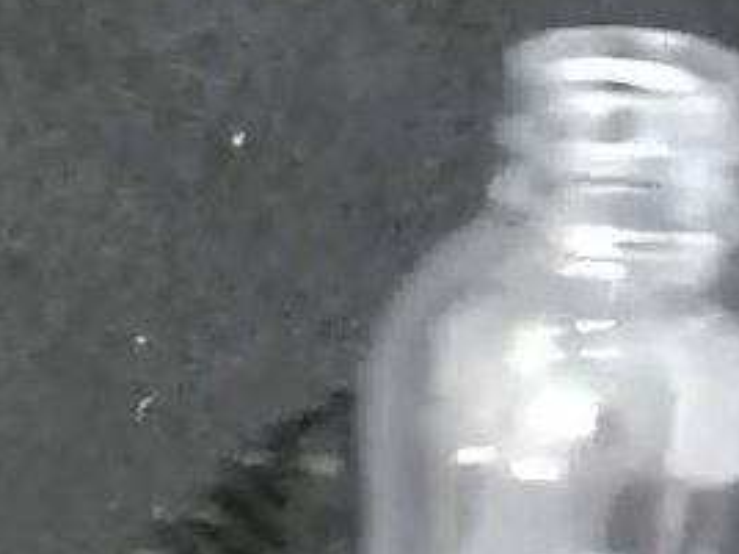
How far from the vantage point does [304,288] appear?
138 mm

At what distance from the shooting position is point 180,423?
14.5 cm

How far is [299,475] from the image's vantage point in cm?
11.7

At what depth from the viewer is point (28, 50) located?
12.8 centimetres

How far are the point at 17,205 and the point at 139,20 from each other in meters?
0.024

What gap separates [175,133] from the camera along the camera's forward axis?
0.131m

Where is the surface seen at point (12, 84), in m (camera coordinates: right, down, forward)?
(-0.035, -0.019, 0.130)

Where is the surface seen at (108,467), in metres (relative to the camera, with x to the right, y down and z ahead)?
(-0.029, 0.022, 0.147)

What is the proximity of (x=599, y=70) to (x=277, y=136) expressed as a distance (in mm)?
34

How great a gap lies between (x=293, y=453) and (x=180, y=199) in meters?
0.032

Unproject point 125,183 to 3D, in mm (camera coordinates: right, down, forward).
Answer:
(-25, -10, 134)

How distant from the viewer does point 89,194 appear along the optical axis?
5.28 inches

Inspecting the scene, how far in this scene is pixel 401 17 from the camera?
4.97 inches

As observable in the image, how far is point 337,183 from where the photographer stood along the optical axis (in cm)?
13.3

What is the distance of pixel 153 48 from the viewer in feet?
0.420

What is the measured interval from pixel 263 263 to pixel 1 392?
32mm

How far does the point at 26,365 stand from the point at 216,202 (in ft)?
0.093
